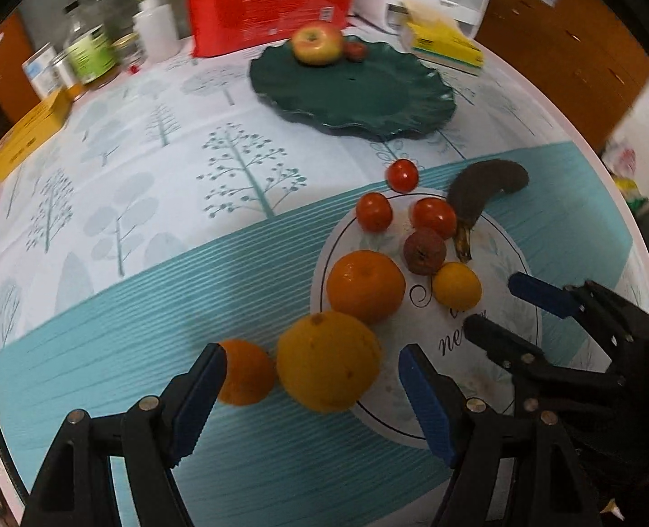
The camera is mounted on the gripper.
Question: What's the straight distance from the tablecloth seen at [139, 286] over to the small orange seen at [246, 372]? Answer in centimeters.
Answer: ~11.3 cm

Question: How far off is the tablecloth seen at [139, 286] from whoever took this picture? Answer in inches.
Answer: ~6.8 in

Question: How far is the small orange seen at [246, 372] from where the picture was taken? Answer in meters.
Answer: ~0.129 m

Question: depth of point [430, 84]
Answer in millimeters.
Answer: ~286 mm

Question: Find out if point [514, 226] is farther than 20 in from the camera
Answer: no

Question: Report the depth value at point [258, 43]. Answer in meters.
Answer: ~0.327 m

